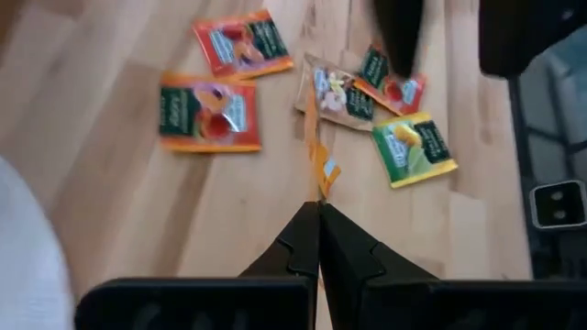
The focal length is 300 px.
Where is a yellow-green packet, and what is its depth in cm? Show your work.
Position in the image: (413, 148)
Endpoints: (402, 116), (425, 178)
Span in the image = √((425 − 402)² + (178 − 116)²) = 66 px
Real span ≈ 6.4 cm
Distance = focal length × real span ÷ span in the image = 300 × 6.4 ÷ 66 = 29.1 cm
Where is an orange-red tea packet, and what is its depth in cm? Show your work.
Position in the image: (245, 51)
Endpoints: (204, 52), (280, 39)
Span in the image = √((280 − 204)² + (52 − 39)²) = 77 px
Real span ≈ 7.2 cm
Distance = focal length × real span ÷ span in the image = 300 × 7.2 ÷ 77 = 28.1 cm
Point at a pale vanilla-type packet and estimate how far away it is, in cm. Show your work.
Position in the image: (345, 105)
Endpoints: (300, 81), (373, 105)
Span in the image = √((373 − 300)² + (105 − 81)²) = 77 px
Real span ≈ 7.5 cm
Distance = focal length × real span ÷ span in the image = 300 × 7.5 ÷ 77 = 29.2 cm
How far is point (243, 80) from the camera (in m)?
0.255
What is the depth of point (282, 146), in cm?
24.8
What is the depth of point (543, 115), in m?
1.845
